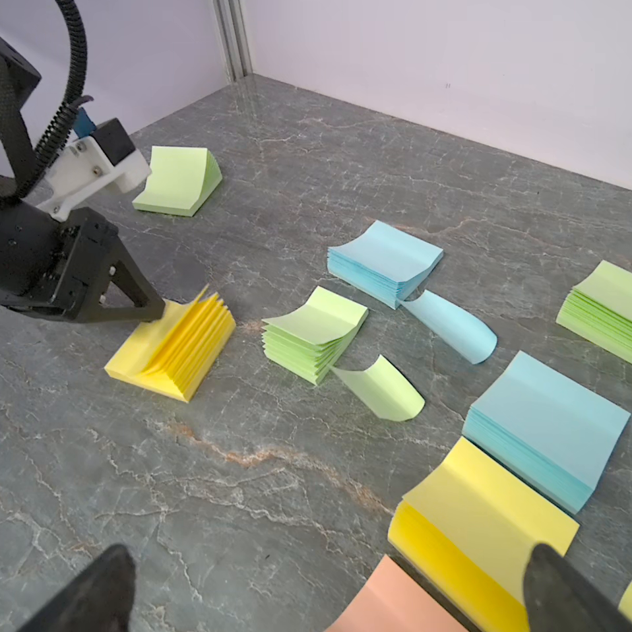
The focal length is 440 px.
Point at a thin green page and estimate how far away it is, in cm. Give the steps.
Pixel: (186, 177)
Endpoints: (174, 214), (182, 147)
Size in the image = sqrt((182 - 174)^2 + (214 - 147)^2) = 67 px
Real size ≈ 8.2 cm
Depth = focal length * real size / size in the image = 440 * 8.2 / 67 = 53.9 cm
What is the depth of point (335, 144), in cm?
57.8
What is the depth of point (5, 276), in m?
0.26
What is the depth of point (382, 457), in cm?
29.5
